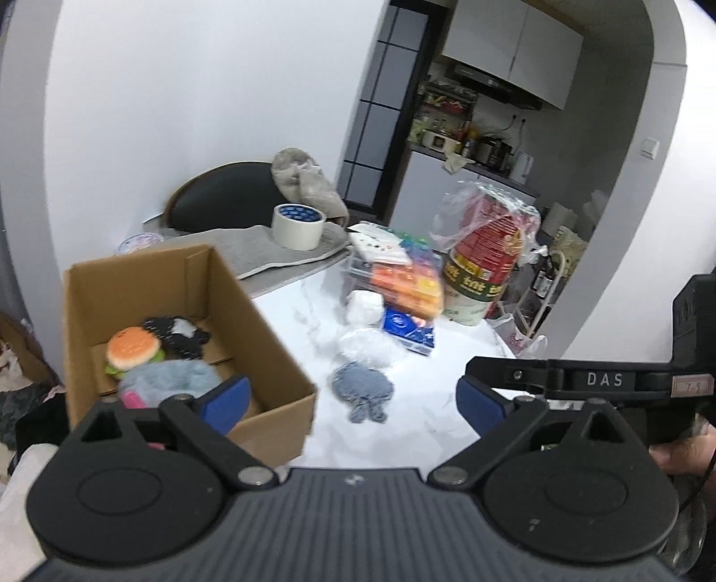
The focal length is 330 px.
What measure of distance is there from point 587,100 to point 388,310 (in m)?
2.867

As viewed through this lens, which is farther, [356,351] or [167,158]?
[167,158]

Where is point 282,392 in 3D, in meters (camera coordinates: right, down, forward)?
(-0.052, 0.070, 0.238)

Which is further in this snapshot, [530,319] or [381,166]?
[381,166]

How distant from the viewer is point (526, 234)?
399mm

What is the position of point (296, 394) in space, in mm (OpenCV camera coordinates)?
(-39, 66, 223)

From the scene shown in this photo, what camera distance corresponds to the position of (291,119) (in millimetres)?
863

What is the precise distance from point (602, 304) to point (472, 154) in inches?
62.33

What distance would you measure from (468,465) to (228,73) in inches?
42.39

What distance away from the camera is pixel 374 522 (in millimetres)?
47

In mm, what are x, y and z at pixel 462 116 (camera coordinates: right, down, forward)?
(831, -1380, 2147)

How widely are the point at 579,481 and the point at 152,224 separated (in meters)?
0.994

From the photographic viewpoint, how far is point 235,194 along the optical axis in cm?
87.2

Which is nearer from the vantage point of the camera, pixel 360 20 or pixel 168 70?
pixel 168 70

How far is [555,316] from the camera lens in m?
1.377

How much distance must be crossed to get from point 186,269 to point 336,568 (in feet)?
1.037

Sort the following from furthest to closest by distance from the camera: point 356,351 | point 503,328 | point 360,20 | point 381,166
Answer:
point 381,166 > point 503,328 > point 360,20 > point 356,351

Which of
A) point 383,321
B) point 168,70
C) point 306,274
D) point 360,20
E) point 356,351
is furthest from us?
point 360,20

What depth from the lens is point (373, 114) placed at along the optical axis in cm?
233.8

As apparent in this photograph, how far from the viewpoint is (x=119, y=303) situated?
0.879ft

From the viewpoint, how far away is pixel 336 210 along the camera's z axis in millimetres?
881

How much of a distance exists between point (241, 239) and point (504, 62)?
7.292 ft

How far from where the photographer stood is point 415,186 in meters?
2.115
